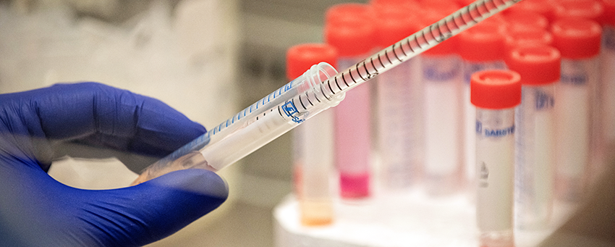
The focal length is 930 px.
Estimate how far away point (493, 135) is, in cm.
32.7
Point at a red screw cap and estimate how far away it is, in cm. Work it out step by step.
Pixel: (535, 64)
Edge pixels: (506, 59), (559, 68)
Size in the image = sqrt((559 - 506)^2 + (68 - 59)^2) = 54 px
Physical size: about 1.9 cm
Distance = focal length * physical size / size in the image = 930 * 1.9 / 54 = 32.7 cm
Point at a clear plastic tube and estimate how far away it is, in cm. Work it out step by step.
Pixel: (535, 135)
Edge pixels: (532, 229), (538, 45)
Size in the image = sqrt((538 - 532)^2 + (229 - 45)^2) = 184 px
Physical size: about 6.8 cm
Distance = focal length * physical size / size in the image = 930 * 6.8 / 184 = 34.4 cm
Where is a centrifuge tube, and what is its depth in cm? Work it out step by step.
Pixel: (442, 116)
Edge pixels: (439, 14), (442, 193)
Size in the image = sqrt((442 - 439)^2 + (193 - 14)^2) = 179 px
Physical size: about 7.3 cm
Distance = focal length * physical size / size in the image = 930 * 7.3 / 179 = 37.9 cm
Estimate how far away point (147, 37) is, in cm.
43.4
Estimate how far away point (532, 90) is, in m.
0.339
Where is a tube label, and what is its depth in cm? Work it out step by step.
Pixel: (495, 168)
Edge pixels: (495, 110), (495, 230)
Size in the image = 230 - 110 = 120 px
Physical size: about 4.3 cm
Distance = focal length * physical size / size in the image = 930 * 4.3 / 120 = 33.3 cm
